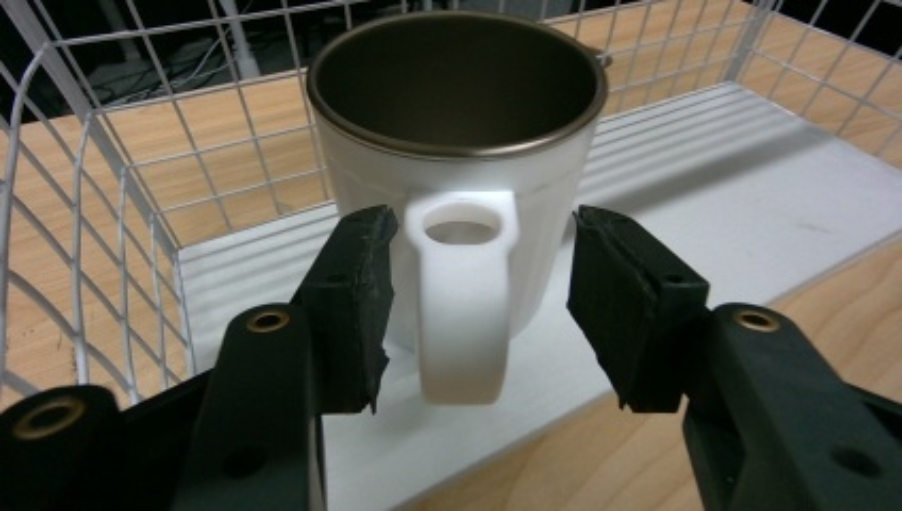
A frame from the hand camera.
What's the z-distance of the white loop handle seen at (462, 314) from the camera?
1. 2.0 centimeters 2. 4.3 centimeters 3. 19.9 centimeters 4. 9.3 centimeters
4
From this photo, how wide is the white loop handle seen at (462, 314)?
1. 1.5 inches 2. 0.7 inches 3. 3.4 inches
2
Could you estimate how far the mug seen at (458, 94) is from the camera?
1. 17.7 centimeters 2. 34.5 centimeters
1
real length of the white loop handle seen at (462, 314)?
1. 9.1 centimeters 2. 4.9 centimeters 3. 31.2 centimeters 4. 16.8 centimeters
2
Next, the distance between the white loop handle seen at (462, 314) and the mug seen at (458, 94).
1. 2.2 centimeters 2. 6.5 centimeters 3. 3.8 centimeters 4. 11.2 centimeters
4
